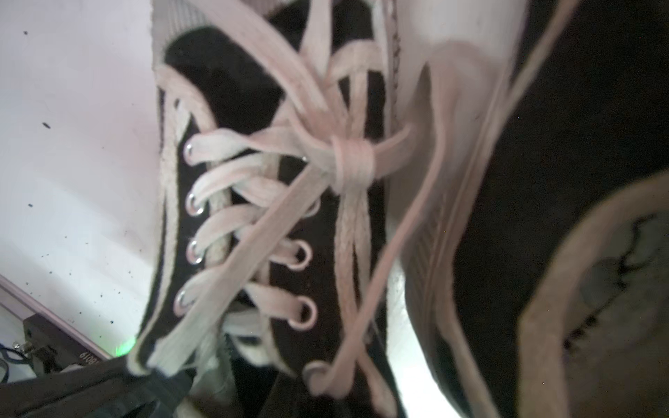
Measured left/right from the fingertips, the shoe seen at x=275, y=77 sits 1.4 centimeters to the left.
The up/down offset of the shoe seen at x=275, y=77 from the tool axis, in the gripper's own frame, is 8.9 centimeters up.
The distance between the lens and the shoe seen at x=275, y=77 is 6.3 centimeters.
